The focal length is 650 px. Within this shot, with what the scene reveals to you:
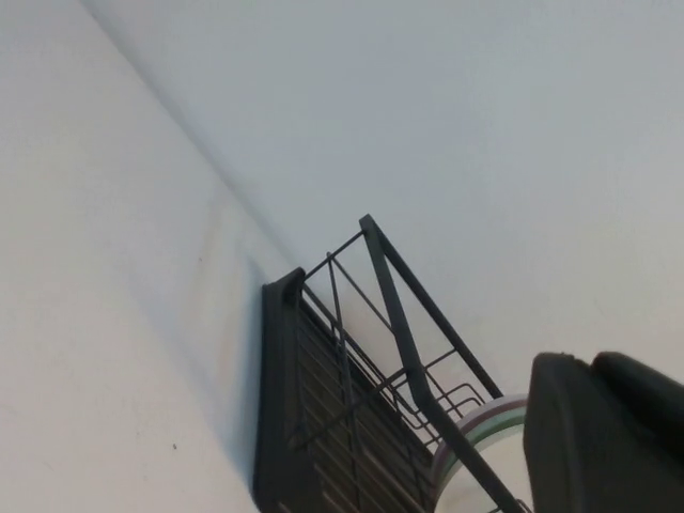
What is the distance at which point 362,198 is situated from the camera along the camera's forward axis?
0.754m

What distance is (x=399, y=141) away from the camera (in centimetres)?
73.0

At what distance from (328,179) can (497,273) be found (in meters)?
0.232

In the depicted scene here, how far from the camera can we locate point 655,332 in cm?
80.5

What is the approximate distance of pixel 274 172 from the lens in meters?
0.747

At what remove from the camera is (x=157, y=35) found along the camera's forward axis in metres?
0.698

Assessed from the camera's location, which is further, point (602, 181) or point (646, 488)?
point (602, 181)

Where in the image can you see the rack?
[321, 429]

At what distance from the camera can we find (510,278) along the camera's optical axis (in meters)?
0.783

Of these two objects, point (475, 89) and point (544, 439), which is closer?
point (544, 439)

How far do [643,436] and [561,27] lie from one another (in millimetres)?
676

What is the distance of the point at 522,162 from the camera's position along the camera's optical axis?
733mm

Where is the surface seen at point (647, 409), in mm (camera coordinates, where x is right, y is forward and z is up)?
(44, 96, -22)

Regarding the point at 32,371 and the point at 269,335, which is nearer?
the point at 32,371

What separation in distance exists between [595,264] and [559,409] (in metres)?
0.726

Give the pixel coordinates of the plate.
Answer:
(504, 462)

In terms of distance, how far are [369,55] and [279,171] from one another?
162 mm

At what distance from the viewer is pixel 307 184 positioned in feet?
2.463

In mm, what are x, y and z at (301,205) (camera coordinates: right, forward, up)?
(-50, 759, 67)
